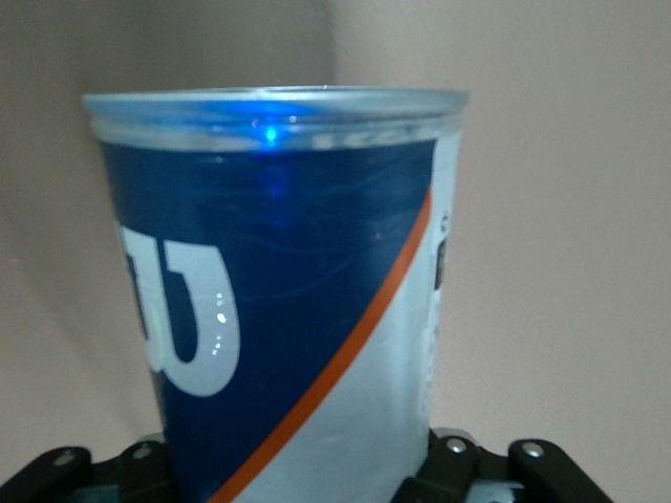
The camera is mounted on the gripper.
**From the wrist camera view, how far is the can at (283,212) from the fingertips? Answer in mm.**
Looks like 101 millimetres.

